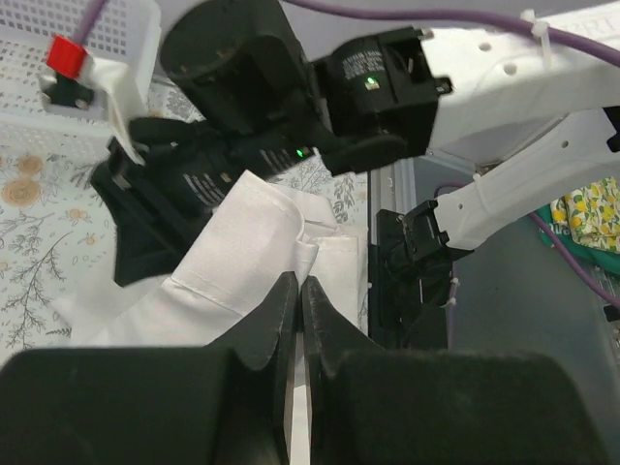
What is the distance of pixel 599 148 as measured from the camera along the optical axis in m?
0.319

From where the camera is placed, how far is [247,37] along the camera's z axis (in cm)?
18.2

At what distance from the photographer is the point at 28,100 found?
1.673 feet

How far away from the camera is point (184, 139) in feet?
0.816

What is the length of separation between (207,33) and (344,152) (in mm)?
102

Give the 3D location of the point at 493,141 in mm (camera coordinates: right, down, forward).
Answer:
(372, -183, 734)

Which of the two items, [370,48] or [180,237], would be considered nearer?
[370,48]

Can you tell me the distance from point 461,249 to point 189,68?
383 millimetres

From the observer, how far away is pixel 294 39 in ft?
0.663

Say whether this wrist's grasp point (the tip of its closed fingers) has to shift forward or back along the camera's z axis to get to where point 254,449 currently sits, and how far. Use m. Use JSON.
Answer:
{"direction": "back", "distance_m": 0.098}

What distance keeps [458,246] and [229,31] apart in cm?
36.9

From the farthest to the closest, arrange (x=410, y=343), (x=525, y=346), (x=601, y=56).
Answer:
(x=525, y=346)
(x=410, y=343)
(x=601, y=56)

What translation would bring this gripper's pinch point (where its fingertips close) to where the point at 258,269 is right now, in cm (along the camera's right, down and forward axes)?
(-1.7, -0.4, 0.8)

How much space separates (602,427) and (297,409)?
719 mm

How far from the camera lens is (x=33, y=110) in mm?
505

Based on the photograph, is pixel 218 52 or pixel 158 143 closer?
pixel 218 52

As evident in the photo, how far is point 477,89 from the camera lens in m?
0.228

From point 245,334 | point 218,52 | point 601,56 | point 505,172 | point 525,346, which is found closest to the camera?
point 245,334

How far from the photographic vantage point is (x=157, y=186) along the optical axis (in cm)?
25.2

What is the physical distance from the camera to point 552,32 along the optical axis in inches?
8.97

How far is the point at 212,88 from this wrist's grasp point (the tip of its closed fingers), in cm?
11.5

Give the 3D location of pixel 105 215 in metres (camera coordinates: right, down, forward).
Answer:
(-0.249, -0.026, 0.477)

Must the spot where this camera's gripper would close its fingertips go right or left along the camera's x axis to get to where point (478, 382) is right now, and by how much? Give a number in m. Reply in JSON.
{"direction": "right", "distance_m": 0.016}

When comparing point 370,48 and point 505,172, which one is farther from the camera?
point 505,172

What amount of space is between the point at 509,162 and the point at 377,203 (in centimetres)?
26.8

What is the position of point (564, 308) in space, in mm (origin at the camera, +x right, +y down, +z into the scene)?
(479, 133, 687)

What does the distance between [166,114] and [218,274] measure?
0.495m
